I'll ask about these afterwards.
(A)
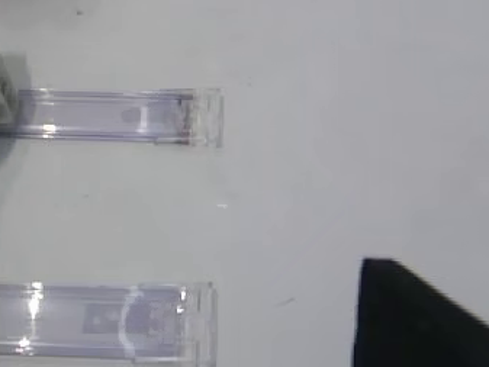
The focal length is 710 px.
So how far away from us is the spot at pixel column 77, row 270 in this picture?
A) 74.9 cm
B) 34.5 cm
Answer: B)
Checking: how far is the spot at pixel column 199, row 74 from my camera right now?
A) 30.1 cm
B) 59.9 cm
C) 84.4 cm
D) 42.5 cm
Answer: D)
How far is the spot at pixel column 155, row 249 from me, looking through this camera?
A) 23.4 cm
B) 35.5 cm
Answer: B)
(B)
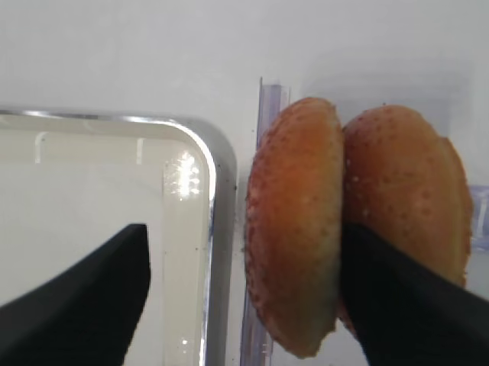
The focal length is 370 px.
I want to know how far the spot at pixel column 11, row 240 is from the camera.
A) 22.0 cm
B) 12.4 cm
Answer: A)
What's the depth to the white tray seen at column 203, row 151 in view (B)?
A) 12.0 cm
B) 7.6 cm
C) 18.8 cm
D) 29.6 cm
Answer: C)
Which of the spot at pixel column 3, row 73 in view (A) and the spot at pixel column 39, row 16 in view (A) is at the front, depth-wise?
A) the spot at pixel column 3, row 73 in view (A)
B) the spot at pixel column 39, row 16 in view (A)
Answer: A)
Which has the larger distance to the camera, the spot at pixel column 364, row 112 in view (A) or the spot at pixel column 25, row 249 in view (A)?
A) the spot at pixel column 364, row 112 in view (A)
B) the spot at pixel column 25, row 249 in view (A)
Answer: A)
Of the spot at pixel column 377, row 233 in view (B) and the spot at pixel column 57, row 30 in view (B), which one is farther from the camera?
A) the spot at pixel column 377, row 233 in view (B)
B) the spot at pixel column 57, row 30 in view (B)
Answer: B)
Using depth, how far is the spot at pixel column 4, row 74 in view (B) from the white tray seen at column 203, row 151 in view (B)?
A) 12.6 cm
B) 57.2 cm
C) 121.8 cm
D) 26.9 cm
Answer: A)
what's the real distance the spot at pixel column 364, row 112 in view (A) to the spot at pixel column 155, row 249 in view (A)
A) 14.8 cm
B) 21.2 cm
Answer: A)
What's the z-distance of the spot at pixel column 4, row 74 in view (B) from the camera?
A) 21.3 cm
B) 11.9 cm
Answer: A)
